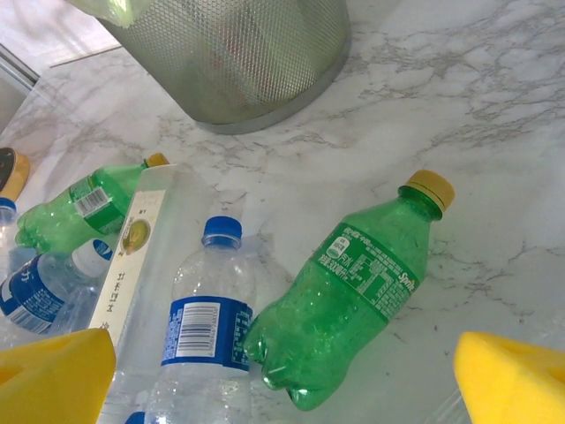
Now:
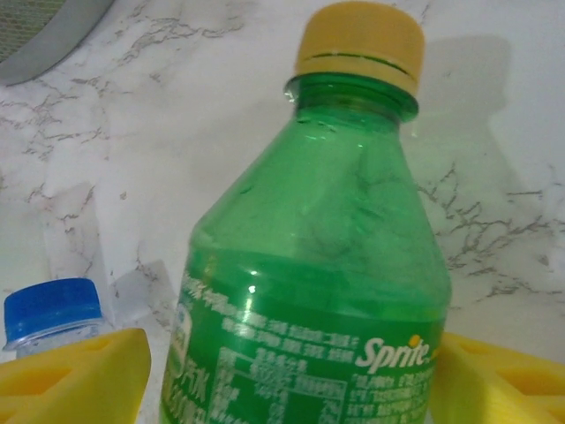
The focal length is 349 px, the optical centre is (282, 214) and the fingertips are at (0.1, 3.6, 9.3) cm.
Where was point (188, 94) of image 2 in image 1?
[312, 166]
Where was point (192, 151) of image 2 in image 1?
[306, 190]
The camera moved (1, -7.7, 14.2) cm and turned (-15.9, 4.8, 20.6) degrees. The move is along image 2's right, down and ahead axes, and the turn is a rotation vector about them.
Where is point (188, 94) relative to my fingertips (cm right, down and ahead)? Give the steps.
In image 1: (312, 166)
Lens distortion: small
Without the rotation = (312, 166) rotated by (15.9, -4.8, -20.6) degrees = (246, 60)
Shift in x = 246 - 188 = 58 px
Pixels from centre = 246 - 282 = -36 px
Depth = (focal length × move right - pixels from centre × move ahead) / shift = (349 × 1 - (-36) × 14.2) / 58 = (349 - (-511.2)) / 58 = 860.2 / 58 = 14.8 cm
Right of the camera = (x - centre x) × depth / focal length = (188 - 282) × 14.8 / 349 = -4.0 cm
Down from the camera = (y - centre y) × depth / focal length = (94 - 214) × 14.8 / 349 = -5.1 cm
Offset = (right, down, depth) - fingertips = (-4.0, -5.1, 14.8) - (0.1, 3.6, 9.3) = (-4.1, -8.7, 5.5) cm
Between the fingers? no
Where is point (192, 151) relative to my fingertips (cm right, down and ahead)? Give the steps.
In image 1: (306, 190)
Lens distortion: small
Without the rotation = (306, 190) rotated by (15.9, -4.8, -20.6) degrees = (249, 88)
Shift in y = 88 - 151 = -63 px
Pixels from centre = 88 - 214 = -126 px
Depth = (focal length × move down - pixels from centre × move ahead) / shift = (349 × (-7.7) - (-126) × 14.2) / (-63) = (-2687.3 - (-1789.2)) / (-63) = -898.1 / (-63) = 14.3 cm
Right of the camera = (x - centre x) × depth / focal length = (192 - 282) × 14.3 / 349 = -3.7 cm
Down from the camera = (y - centre y) × depth / focal length = (151 - 214) × 14.3 / 349 = -2.6 cm
Offset = (right, down, depth) - fingertips = (-3.7, -2.6, 14.3) - (0.1, 3.6, 9.3) = (-3.8, -6.2, 5.0) cm
Between the fingers? no
